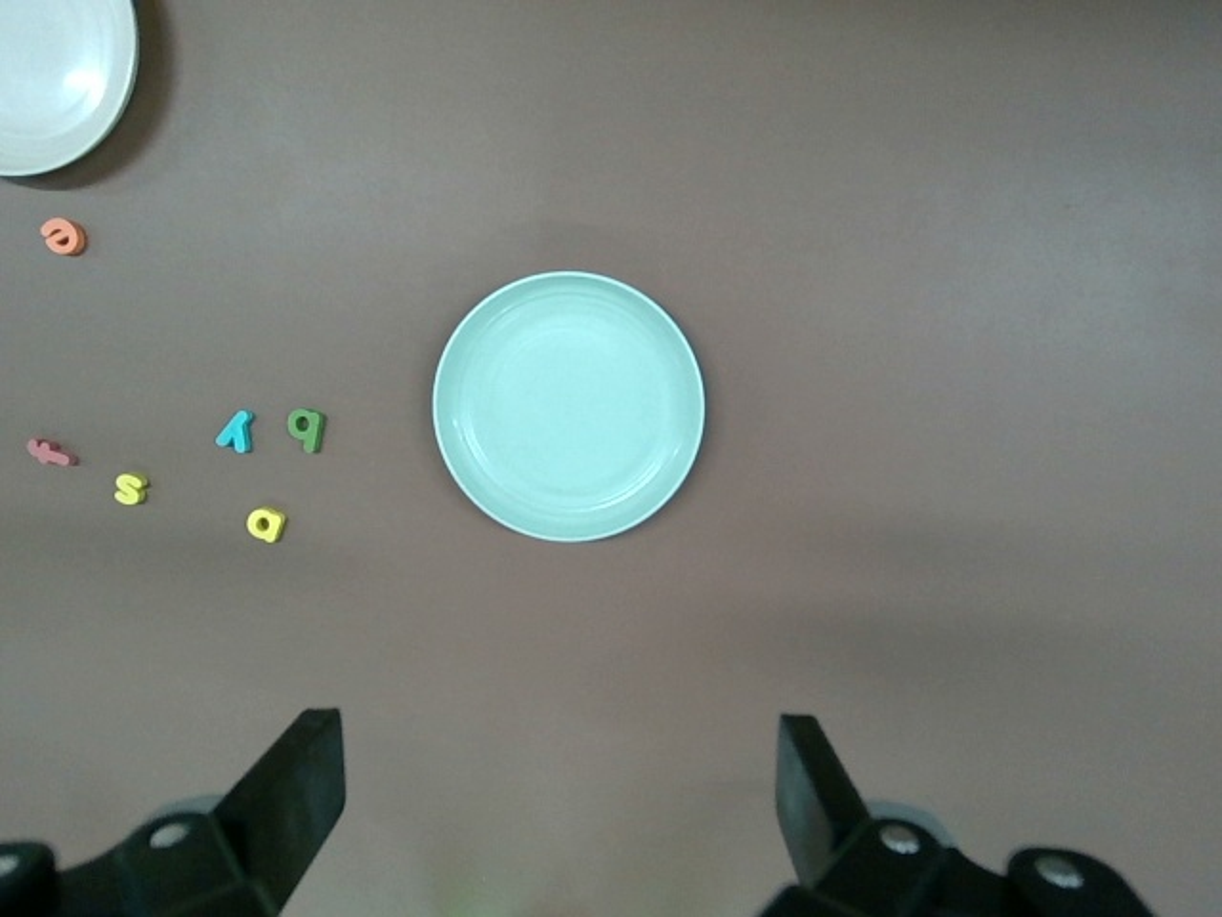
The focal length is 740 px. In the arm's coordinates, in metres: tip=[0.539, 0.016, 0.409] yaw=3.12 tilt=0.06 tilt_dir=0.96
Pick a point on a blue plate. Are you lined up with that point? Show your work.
Blue plate: pixel (566, 390)
Spot straight below the gripper: (613, 452)
Error right in the picture: about -0.035 m
Error up in the picture: about 0.047 m
Picture right, in the arm's axes = (cos(yaw), sin(yaw)) = (cos(3.12), sin(3.12)) = (-1.000, 0.022)
Picture up, in the arm's axes = (-sin(yaw), cos(yaw)) = (-0.022, -1.000)
Move = error right * picture right + error up * picture up = -0.035 * (-1.000, 0.022) + 0.047 * (-0.022, -1.000) = (0.034, -0.048) m
Target = tip + move = (0.539, 0.016) + (0.034, -0.048) = (0.573, -0.032) m
Distance to move = sqrt(0.034^2 + (-0.048)^2) = 0.059 m
Lined up (within 0.02 m)? 0.059 >= 0.02, so no
